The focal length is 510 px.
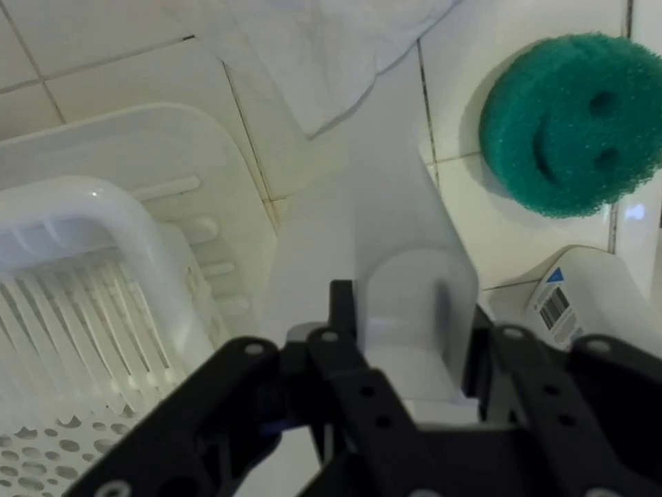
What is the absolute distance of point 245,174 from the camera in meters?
0.317

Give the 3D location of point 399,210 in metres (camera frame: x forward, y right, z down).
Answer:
(0.183, 0.024, -0.013)

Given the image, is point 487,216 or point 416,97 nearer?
point 416,97

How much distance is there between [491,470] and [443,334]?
7.3 cm

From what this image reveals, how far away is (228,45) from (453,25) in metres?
0.123

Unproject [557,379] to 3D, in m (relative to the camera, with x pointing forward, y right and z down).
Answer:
(0.104, 0.045, 0.026)

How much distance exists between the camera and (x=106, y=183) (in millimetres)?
197

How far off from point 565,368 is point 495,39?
218 millimetres

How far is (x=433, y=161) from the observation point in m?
0.322

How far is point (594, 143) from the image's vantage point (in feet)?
0.910

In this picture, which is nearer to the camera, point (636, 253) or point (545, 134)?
point (545, 134)

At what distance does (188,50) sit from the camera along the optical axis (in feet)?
0.931

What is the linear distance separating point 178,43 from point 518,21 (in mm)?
186

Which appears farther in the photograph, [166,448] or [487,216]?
[487,216]

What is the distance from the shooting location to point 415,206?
185 millimetres

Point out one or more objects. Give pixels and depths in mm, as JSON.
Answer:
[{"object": "dish rack", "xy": [1, 221], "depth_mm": 197}]

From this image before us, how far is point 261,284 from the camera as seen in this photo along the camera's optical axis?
35.7 centimetres

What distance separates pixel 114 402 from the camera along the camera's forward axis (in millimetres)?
390
